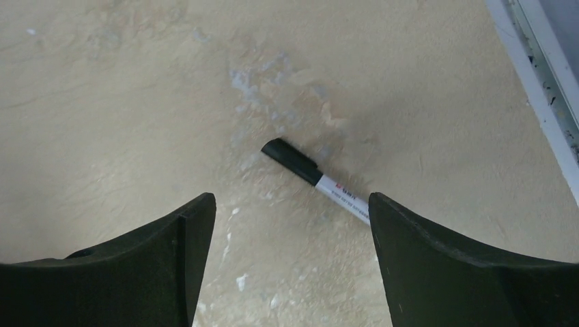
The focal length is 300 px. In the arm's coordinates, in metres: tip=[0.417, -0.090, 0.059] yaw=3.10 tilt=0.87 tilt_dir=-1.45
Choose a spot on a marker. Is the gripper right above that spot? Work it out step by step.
Marker: at (278, 149)
Where the gripper would land: (307, 188)
Error right in the picture ≈ -0.017 m
Error up in the picture ≈ 0.026 m
Picture right, in the arm's axes = (cos(yaw), sin(yaw)) = (cos(3.10), sin(3.10)) = (-0.999, 0.042)
Picture up, in the arm's axes = (-sin(yaw), cos(yaw)) = (-0.042, -0.999)
Move = error right × picture right + error up × picture up = -0.017 × (-0.999, 0.042) + 0.026 × (-0.042, -0.999) = (0.016, -0.027) m
New position = tip + move = (0.417, -0.090) + (0.016, -0.027) = (0.433, -0.117) m
Length of the move = √(0.016² + (-0.027)²) = 0.031 m
Lined up (within 0.02 m)? 0.031 ≥ 0.02, so no
